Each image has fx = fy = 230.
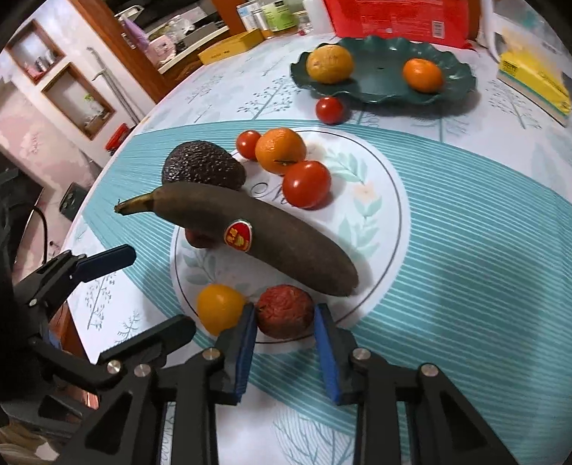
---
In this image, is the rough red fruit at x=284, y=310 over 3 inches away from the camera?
Yep.

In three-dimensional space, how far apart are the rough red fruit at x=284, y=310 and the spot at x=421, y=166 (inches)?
6 inches.

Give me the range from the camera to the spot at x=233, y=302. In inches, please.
5 inches.

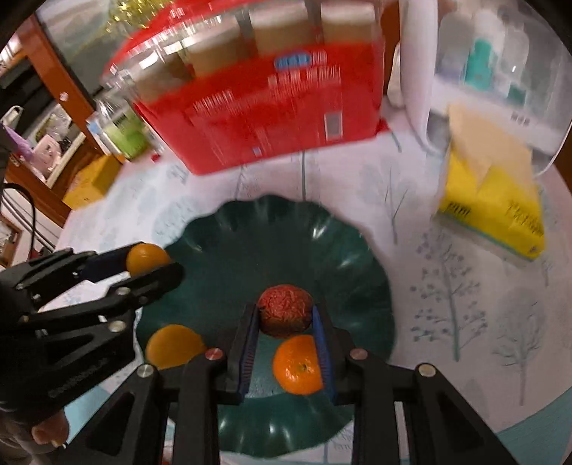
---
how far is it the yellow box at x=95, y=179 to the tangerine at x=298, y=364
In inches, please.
20 inches.

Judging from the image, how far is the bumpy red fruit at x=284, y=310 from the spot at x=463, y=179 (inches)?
8 inches.

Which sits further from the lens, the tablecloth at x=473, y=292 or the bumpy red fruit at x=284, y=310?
The tablecloth.

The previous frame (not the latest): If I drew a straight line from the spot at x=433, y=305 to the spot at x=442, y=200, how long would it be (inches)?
3 inches.

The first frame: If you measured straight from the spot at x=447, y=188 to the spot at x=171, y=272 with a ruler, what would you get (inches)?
9 inches.

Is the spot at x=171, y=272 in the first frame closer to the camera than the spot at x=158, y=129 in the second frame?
Yep.

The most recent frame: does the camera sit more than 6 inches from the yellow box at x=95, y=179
Yep.

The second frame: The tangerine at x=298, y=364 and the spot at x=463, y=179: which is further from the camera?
The spot at x=463, y=179.

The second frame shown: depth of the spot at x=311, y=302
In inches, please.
5 inches.

